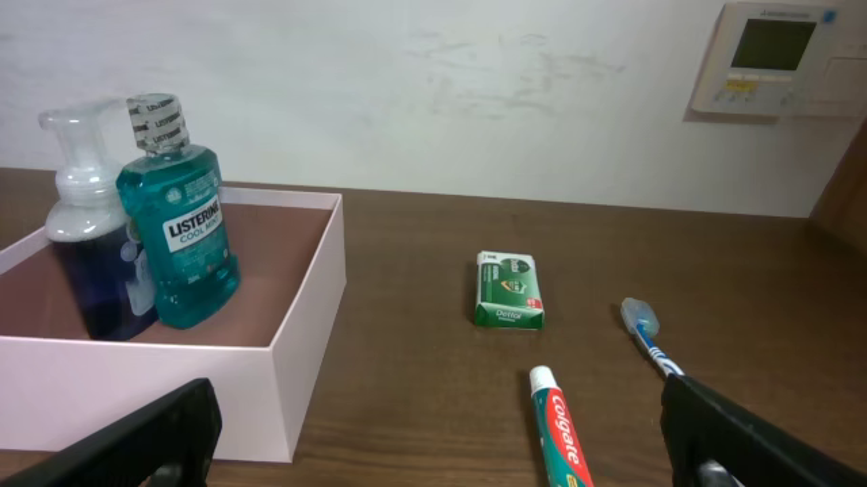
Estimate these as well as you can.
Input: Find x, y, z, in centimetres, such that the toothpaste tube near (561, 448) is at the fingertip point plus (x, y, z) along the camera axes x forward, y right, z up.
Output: (16.2, 7.8, -8.7)
